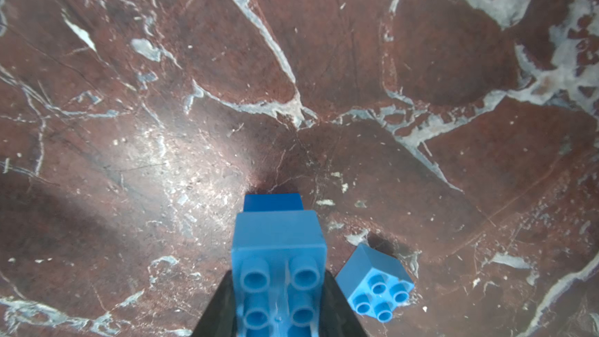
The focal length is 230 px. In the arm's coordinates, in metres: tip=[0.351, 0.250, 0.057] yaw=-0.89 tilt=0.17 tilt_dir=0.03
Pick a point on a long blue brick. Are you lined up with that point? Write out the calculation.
Long blue brick: pixel (278, 269)
Going straight down, the gripper lands at: (278, 282)
Error right in the picture ≈ -0.001 m
Error up in the picture ≈ 0.016 m
Picture right, in the arm's axes = (cos(yaw), sin(yaw)) = (cos(-0.89), sin(-0.89)) = (0.629, -0.777)
Picture up, in the arm's axes = (-sin(yaw), cos(yaw)) = (0.777, 0.629)
Move = error right · picture right + error up · picture up = -0.001 · (0.629, -0.777) + 0.016 · (0.777, 0.629) = (0.012, 0.011) m
Target = tip + move = (0.351, 0.250) + (0.012, 0.011) = (0.363, 0.261) m
Distance to move = √(0.012² + 0.011²) = 0.016 m
Lined up (within 0.02 m)? 0.016 < 0.02, so yes
